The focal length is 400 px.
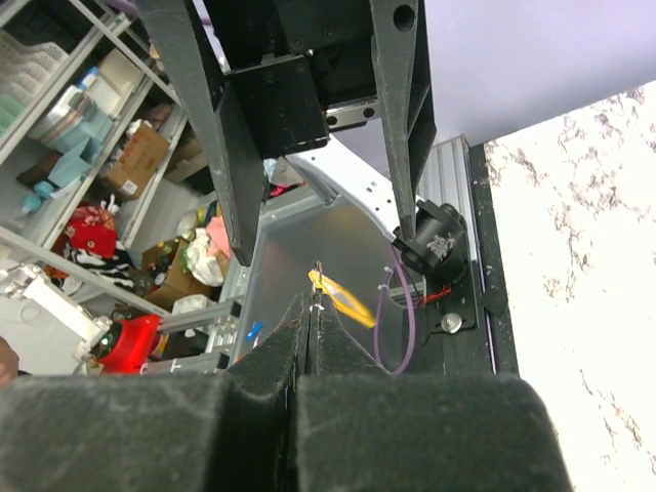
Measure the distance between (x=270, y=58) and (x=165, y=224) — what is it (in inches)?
104.21

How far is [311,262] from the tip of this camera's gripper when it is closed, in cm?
67.8

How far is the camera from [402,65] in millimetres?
149

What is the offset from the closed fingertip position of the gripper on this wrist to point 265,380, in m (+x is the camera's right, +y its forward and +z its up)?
(-0.006, -0.076, -0.004)

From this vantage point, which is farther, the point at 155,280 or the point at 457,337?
the point at 155,280

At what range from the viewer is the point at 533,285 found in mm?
543

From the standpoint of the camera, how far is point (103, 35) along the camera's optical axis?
7.198ft

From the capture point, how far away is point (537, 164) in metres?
0.640

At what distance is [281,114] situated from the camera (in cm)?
20.0

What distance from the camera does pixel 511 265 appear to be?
22.66 inches

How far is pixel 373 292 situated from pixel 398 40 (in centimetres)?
56.7

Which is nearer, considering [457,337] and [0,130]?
[457,337]

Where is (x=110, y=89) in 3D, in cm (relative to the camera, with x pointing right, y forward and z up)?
(-121.6, 219.5, 87.4)

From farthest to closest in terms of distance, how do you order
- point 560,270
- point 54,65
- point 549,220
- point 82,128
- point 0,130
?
1. point 54,65
2. point 82,128
3. point 0,130
4. point 549,220
5. point 560,270

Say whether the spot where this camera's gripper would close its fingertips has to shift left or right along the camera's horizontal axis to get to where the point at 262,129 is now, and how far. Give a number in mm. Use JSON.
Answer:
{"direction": "left", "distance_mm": 28}

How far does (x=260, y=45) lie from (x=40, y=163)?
2338 mm

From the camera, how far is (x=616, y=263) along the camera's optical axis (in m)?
0.497

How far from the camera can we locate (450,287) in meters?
0.602

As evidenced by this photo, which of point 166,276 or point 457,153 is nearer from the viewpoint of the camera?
point 457,153

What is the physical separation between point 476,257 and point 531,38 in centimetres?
34.4

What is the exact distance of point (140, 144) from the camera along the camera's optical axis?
2221mm

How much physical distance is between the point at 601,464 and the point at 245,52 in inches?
19.52

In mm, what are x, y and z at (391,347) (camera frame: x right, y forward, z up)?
(92, 615, -152)

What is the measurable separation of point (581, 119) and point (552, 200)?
0.524 ft

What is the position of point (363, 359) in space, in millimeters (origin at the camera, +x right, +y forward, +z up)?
(7, 87, -24)

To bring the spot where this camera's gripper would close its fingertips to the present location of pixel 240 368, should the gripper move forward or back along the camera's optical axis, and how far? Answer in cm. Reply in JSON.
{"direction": "back", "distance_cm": 6.7}

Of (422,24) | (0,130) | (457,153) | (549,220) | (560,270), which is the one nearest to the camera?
(422,24)
